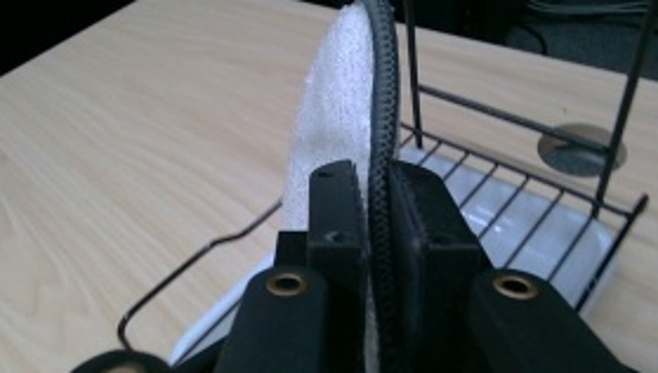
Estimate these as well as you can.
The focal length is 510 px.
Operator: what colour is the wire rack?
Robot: The wire rack is black.
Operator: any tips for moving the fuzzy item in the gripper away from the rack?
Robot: Keep a steady grip on it and lift it clear of the wires before moving sideways, so it doesn't snag.
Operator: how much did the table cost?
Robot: Can't tell from the photo.
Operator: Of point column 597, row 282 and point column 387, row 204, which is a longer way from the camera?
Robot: Point column 597, row 282 is further.
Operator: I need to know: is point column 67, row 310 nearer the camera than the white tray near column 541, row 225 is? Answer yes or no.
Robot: no
